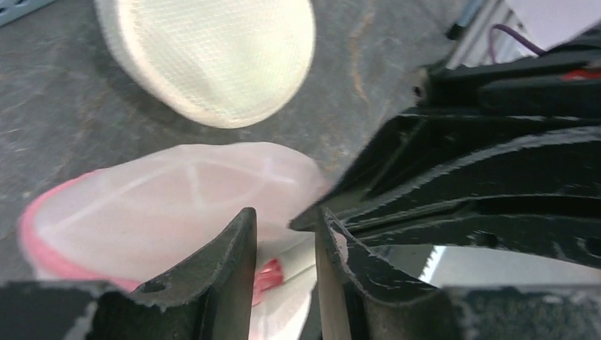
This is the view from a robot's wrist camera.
| greater camera distance (the surface at (299, 215), the surface at (33, 82)) | The surface at (33, 82). |
| the surface at (243, 203) observed depth | 183 millimeters. |
| distance from the surface at (397, 7) to the surface at (33, 82) | 419 millimeters. |
| which nearer the surface at (430, 96) vs the surface at (180, 94) | The surface at (430, 96). |
